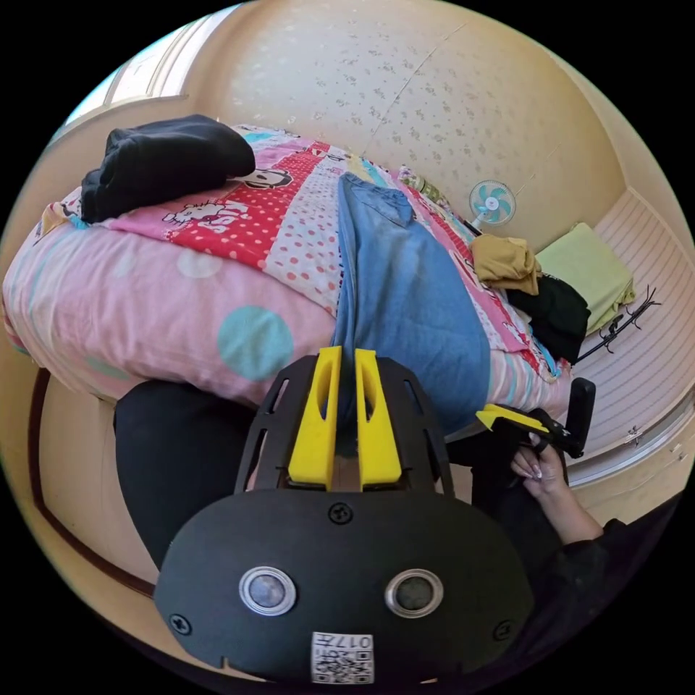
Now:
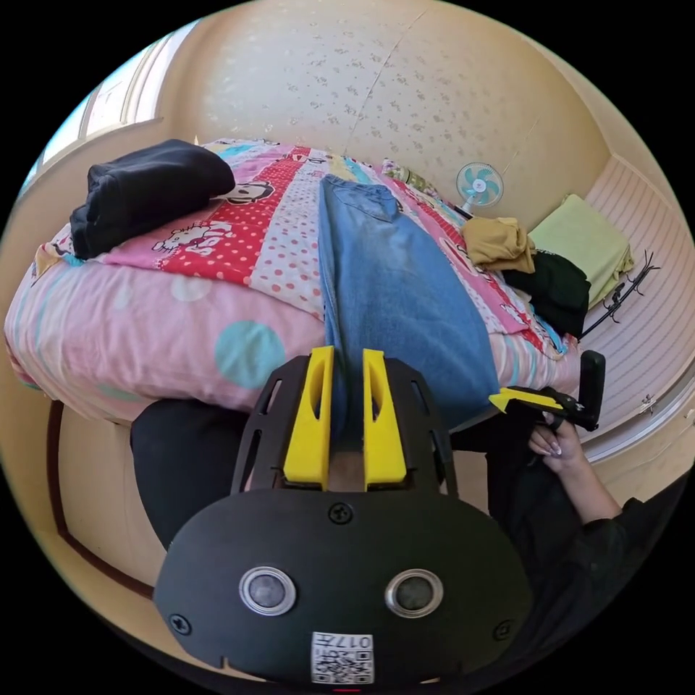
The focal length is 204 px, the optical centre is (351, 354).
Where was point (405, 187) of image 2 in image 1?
[418, 195]
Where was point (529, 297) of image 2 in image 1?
[529, 318]
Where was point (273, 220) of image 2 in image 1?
[290, 208]
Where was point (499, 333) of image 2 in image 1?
[501, 350]
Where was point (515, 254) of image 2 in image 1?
[521, 274]
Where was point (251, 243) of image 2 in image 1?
[267, 228]
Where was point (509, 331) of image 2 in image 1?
[510, 349]
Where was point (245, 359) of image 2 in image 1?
[249, 347]
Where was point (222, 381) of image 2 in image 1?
[222, 367]
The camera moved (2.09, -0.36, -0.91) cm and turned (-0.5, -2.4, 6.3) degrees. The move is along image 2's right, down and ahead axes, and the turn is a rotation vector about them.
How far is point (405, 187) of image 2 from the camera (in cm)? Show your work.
Match in image 1: (418, 195)
Lens distortion: too large to triangulate
Depth ≈ 113.9 cm
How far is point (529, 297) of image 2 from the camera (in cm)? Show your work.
Match in image 1: (529, 318)
Lens distortion: too large to triangulate
Depth ≈ 66.5 cm
